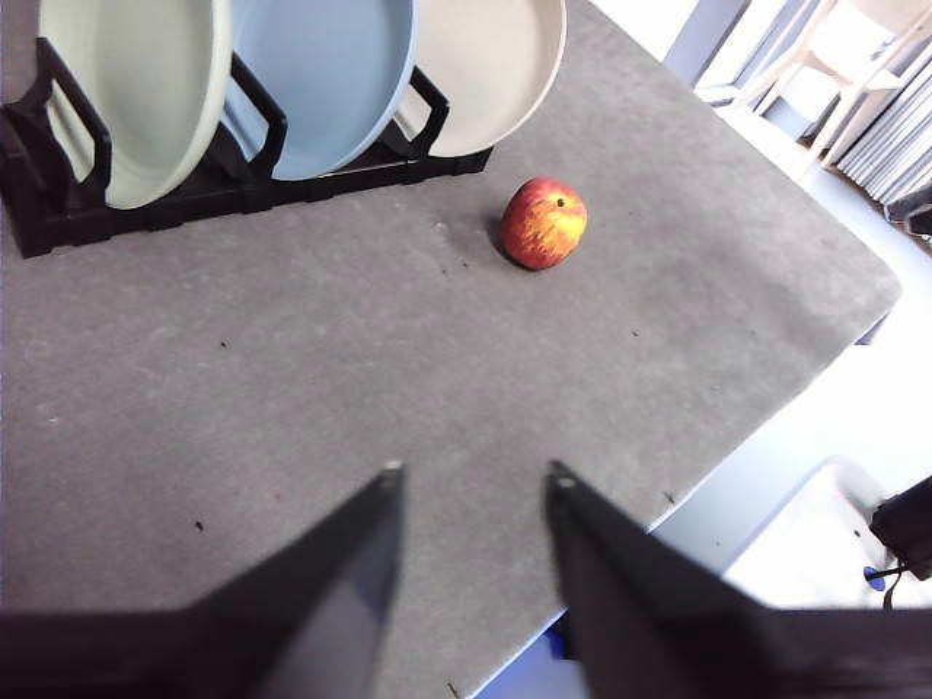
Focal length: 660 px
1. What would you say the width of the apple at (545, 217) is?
6.6 centimeters
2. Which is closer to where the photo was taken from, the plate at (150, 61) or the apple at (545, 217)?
The plate
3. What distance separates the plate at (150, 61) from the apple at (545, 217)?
29.8 centimeters
